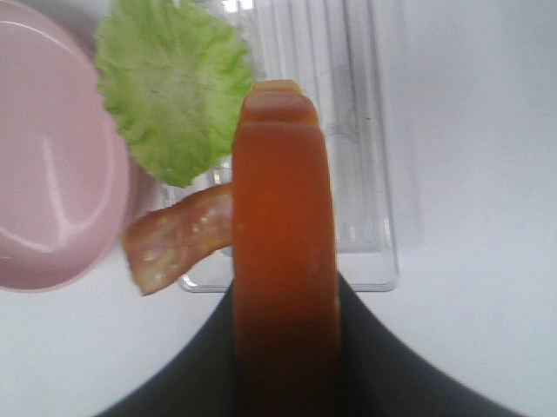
[INFO] camera range to pixel x=449, y=83: 25.7 cm.
[INFO] camera range to pixel x=522, y=308: 26.8 cm.
[INFO] camera range to pixel x=101, y=301: 34.5 cm.
